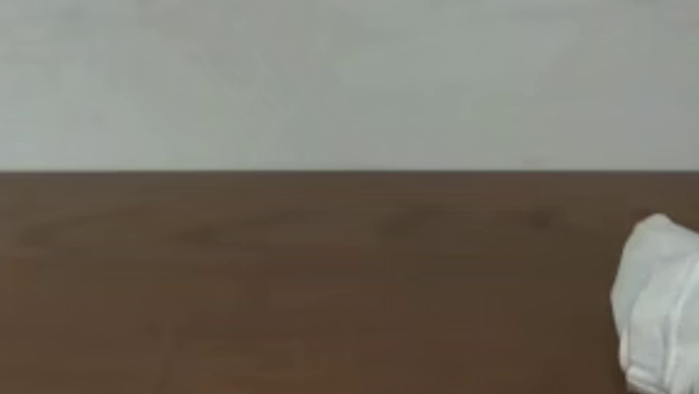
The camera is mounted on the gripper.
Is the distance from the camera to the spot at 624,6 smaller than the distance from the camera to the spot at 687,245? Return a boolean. false
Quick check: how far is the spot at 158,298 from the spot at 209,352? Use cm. 6.4 cm
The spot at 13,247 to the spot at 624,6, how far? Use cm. 42.9 cm
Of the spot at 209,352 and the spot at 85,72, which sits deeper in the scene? the spot at 85,72
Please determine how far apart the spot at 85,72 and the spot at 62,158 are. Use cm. 7.1 cm
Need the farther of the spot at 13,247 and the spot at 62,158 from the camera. the spot at 62,158
